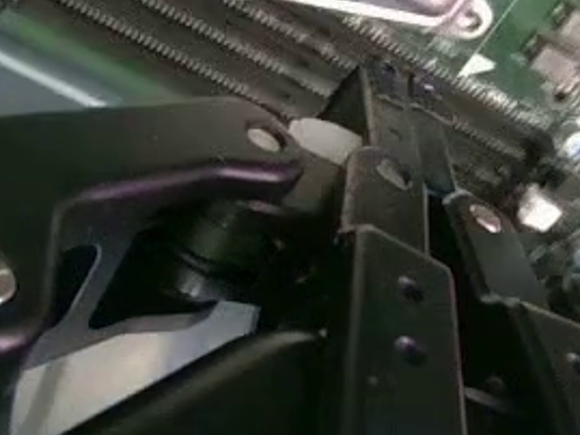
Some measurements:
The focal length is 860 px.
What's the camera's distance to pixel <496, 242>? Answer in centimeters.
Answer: Roughly 12.0 cm.
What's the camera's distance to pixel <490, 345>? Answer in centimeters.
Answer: Roughly 10.1 cm.
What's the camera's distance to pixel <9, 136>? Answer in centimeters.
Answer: Roughly 8.8 cm.
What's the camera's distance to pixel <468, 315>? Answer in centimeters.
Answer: Roughly 10.6 cm.
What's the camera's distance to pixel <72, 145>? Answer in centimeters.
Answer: Roughly 9.1 cm.
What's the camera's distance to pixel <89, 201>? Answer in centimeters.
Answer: Roughly 8.6 cm.
